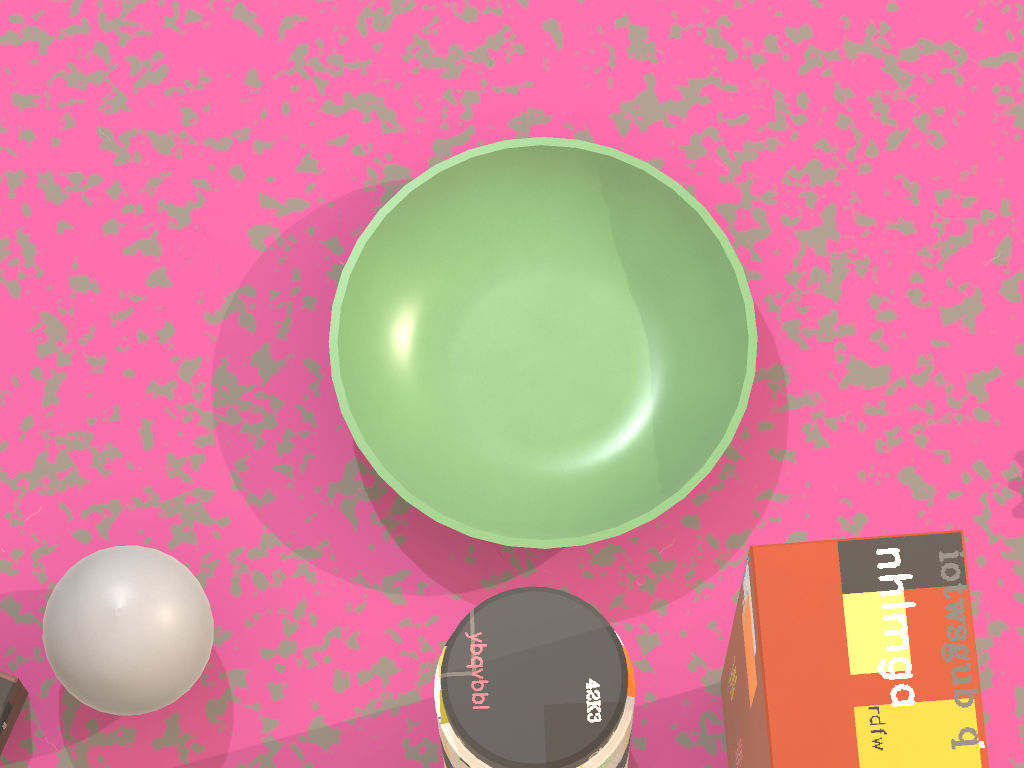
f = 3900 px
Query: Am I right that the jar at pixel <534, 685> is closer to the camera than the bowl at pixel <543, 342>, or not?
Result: Yep
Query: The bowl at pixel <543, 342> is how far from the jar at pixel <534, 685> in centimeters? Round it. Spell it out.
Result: Twenty-one centimetres
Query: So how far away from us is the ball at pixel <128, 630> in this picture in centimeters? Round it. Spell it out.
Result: One hundred twenty-seven centimetres
